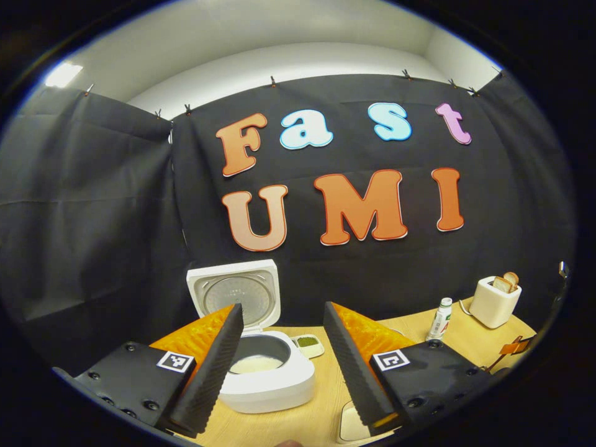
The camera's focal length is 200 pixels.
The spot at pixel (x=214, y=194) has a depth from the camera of 0.953 metres.
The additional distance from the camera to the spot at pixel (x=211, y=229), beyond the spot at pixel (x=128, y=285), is 0.429 metres.
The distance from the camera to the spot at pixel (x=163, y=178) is 0.879 metres.
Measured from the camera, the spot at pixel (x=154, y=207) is 0.780 metres away.
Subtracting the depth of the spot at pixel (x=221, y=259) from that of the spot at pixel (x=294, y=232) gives -0.148 metres.
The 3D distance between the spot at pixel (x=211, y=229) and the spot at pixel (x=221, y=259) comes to 0.188 metres.
